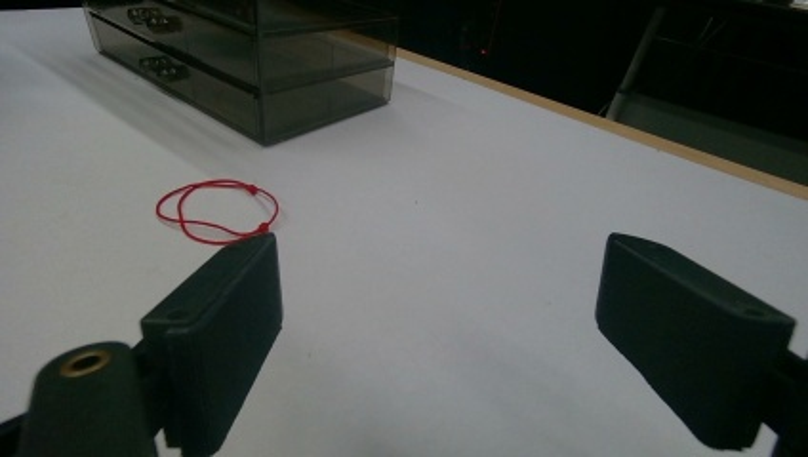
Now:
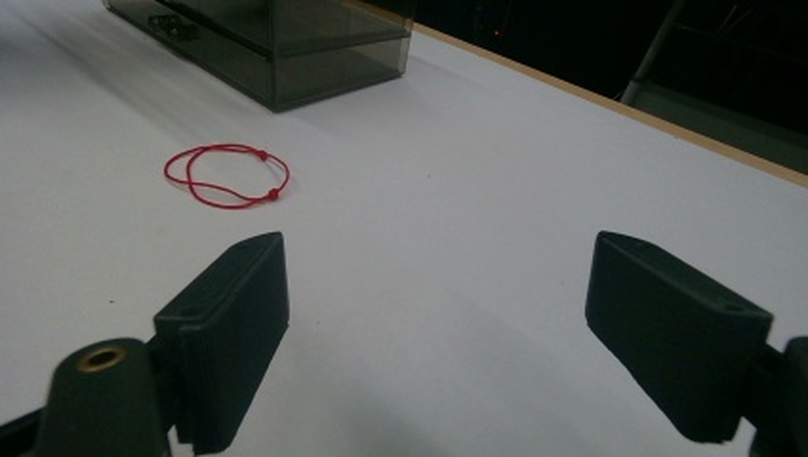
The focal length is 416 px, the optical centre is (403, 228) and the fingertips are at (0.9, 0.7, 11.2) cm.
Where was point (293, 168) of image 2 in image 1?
[282, 201]
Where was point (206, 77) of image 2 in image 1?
[197, 114]
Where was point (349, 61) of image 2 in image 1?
[335, 92]
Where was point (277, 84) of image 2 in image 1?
[265, 119]
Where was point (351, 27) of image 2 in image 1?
[336, 59]
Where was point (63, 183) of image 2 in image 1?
[58, 227]
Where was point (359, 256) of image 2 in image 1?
[349, 283]
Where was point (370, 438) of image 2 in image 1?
out of view
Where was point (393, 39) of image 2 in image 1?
[377, 68]
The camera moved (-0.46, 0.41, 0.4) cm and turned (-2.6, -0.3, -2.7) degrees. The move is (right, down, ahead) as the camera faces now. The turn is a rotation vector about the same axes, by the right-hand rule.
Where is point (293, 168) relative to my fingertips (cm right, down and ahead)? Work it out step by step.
Match in image 1: (282, 201)
Lens distortion: small
With the camera's turn undone = (282, 201) rotated by (2.6, 0.3, 2.7) degrees = (286, 176)
Disparity in y = 176 - 168 = 8 px, too small to triangulate
Estimated depth ≈ 22.6 cm
Right of the camera = (x - centre x) * depth / focal length = (293 - 403) * 22.6 / 416 = -6.0 cm
Down from the camera = (y - centre y) * depth / focal length = (168 - 228) * 22.6 / 416 = -3.3 cm
Offset = (right, down, depth) - fingertips = (-6.0, -3.3, 22.6) - (0.9, 0.7, 11.2) = (-6.9, -4.0, 11.4) cm
Is that point where the fingertips would close? no
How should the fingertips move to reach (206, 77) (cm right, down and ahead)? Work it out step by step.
Match in image 1: (197, 114)
Lens distortion: small
With the camera's turn undone = (197, 114) rotated by (2.6, 0.3, 2.7) degrees = (203, 84)
Disparity in y = 84 - 77 = 7 px, too small to triangulate
Estimated depth ≈ 29.0 cm
Right of the camera ≈ -13.8 cm
Down from the camera ≈ -10.7 cm
Offset = (right, down, depth) - fingertips = (-13.8, -10.7, 29.0) - (0.9, 0.7, 11.2) = (-14.7, -11.4, 17.8) cm
Is that point where the fingertips would close? no
